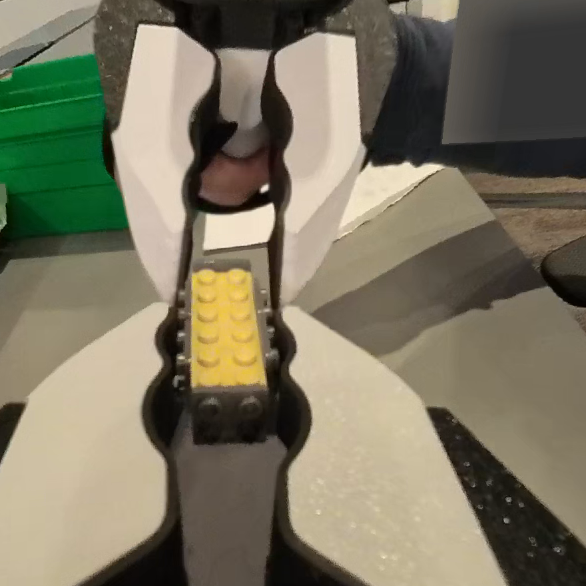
### For the log: distance between the point at x=483, y=272 and the point at x=35, y=407 (cm)? No need to be exact.
35 centimeters

### For the log: distance between the point at x=428, y=208 and the point at x=114, y=46 (cm)? No need to be exact.
35 centimeters

### For the log: distance between the point at x=463, y=245 and the point at x=256, y=14 (cm)? No need to be exact.
28 centimeters

### distance from camera to the point at x=428, y=208 (cm)? No need to be exact.
48 centimeters

### Which is the closer of the two, the point at x=35, y=407 or the point at x=256, y=14?
the point at x=35, y=407

